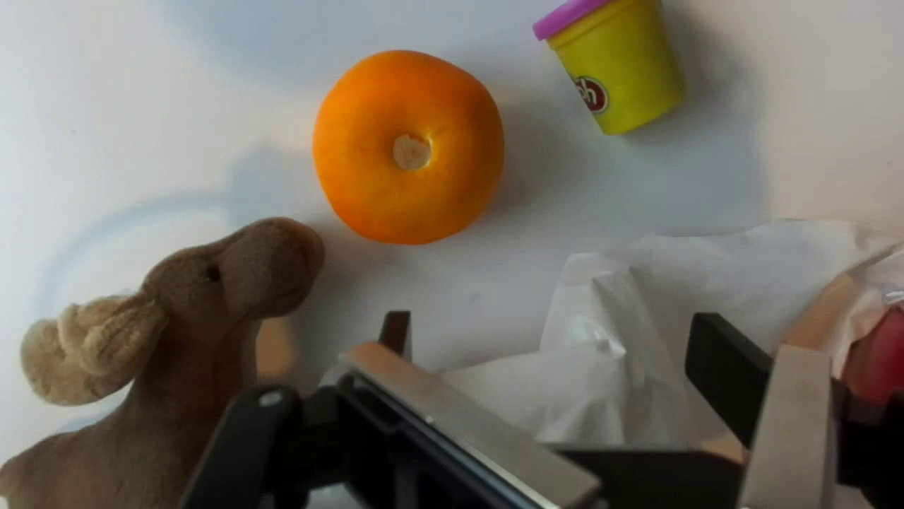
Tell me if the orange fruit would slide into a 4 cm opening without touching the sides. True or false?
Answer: False.
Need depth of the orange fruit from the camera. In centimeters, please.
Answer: Approximately 20.2 cm.
